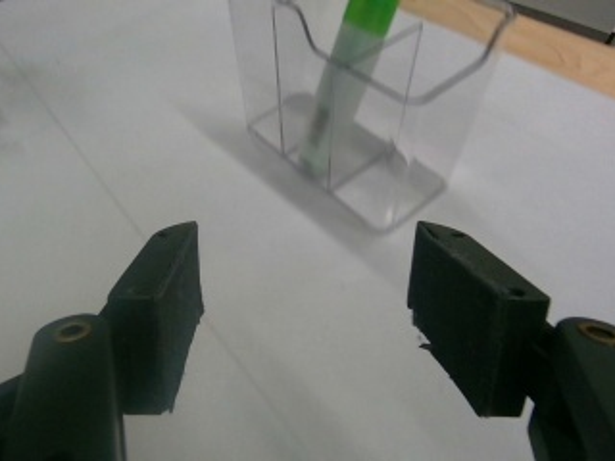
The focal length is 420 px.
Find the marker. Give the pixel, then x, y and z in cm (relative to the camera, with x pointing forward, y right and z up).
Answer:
(346, 79), at (18.2, 1.7, 6.5)

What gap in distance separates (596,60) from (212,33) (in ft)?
1.047

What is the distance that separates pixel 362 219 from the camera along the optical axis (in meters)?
0.239

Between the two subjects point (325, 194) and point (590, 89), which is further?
point (590, 89)

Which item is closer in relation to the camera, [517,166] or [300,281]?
[300,281]

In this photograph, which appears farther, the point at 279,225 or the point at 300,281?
the point at 279,225

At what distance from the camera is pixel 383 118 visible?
0.181 metres

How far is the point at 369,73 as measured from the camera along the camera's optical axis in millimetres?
206

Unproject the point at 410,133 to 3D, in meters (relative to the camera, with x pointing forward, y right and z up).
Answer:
(0.180, 0.043, 0.041)

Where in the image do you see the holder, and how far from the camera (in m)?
(427, 116), 0.179 m

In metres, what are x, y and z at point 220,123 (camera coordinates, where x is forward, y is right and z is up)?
(0.290, -0.062, 0.075)

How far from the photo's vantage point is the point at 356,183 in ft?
0.737

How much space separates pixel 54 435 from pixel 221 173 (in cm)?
22.5

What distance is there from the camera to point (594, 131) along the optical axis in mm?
282

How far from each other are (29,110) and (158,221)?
0.548ft

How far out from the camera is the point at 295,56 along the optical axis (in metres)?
0.204

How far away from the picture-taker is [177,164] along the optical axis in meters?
0.266

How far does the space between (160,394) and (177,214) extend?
0.180 metres

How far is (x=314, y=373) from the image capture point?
0.610 ft
